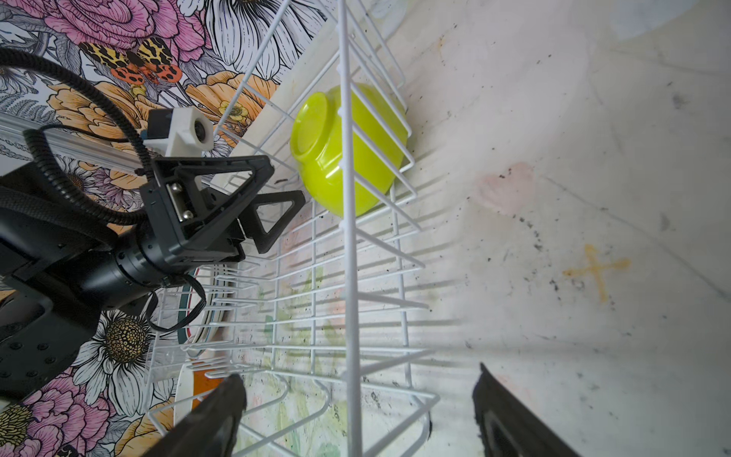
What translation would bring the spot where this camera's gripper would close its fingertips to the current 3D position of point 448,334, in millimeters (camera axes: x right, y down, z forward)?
(65, 10, 86)

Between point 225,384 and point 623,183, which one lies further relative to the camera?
point 623,183

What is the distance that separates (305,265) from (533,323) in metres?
0.251

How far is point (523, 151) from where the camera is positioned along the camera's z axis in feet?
0.541

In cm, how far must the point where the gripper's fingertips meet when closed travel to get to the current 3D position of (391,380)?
12.9

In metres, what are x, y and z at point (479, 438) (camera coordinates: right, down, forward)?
(0.074, 0.112, 0.155)

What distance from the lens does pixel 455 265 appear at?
0.185 meters

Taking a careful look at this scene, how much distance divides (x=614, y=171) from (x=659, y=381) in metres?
0.093

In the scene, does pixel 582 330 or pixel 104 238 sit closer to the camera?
pixel 582 330

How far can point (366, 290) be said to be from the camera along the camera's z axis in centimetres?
24.5

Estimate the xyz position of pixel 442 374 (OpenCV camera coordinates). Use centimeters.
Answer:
(5.9, 8.6, 17.8)

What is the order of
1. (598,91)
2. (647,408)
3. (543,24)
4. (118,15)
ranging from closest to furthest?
(647,408), (598,91), (543,24), (118,15)

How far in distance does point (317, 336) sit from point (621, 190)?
0.878 feet

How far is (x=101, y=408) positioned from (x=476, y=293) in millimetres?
877

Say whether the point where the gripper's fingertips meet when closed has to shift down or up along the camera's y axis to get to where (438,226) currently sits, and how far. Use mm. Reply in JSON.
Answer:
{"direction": "up", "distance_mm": 62}

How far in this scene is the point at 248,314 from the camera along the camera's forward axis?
434 mm

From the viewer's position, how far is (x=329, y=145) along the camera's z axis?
19.1cm

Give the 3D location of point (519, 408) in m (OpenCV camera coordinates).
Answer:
(0.047, 0.045, 0.074)

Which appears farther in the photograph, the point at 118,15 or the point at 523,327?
the point at 118,15

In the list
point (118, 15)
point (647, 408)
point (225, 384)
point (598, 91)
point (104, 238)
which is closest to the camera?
point (225, 384)

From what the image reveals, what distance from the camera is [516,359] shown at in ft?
0.488

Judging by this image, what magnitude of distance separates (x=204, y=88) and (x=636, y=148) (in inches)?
26.71

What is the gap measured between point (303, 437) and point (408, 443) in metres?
0.142

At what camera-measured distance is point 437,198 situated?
8.07 inches

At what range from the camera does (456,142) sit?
7.93 inches

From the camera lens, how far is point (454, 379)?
0.172 meters

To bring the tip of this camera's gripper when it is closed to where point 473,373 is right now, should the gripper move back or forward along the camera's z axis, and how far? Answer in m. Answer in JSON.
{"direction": "forward", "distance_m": 0.070}
